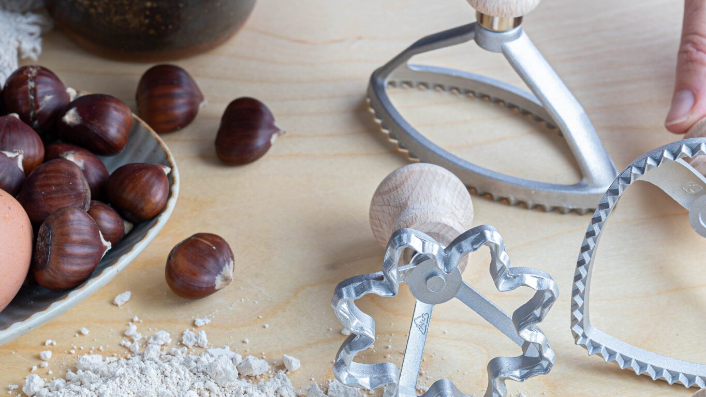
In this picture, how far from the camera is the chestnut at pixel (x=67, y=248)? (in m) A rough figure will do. Depth: 0.49 m.
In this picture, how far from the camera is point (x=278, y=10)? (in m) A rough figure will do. Depth: 0.62 m.
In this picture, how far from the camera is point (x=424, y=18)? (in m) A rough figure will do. Depth: 0.62 m.
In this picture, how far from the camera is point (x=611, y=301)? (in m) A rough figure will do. Depth: 0.52 m.
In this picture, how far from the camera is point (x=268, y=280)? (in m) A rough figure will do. Depth: 0.52 m.
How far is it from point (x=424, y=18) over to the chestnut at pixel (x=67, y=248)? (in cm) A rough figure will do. Around 19 cm.
